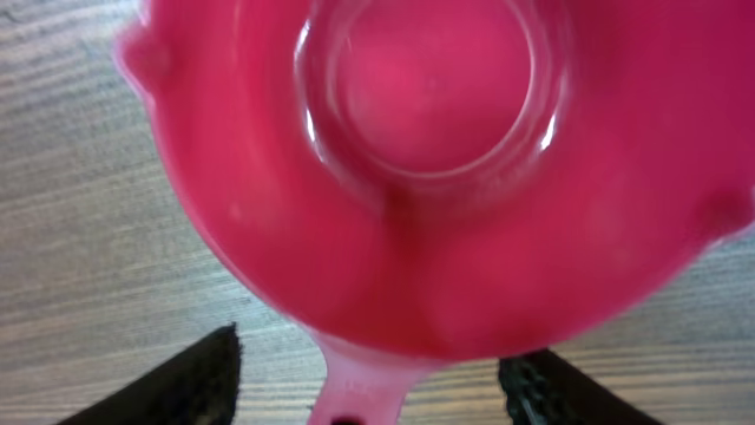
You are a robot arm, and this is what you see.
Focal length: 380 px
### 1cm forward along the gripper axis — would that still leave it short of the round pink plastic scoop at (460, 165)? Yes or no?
yes

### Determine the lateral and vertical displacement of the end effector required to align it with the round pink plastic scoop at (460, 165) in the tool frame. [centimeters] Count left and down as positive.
(-2.3, -3.8)

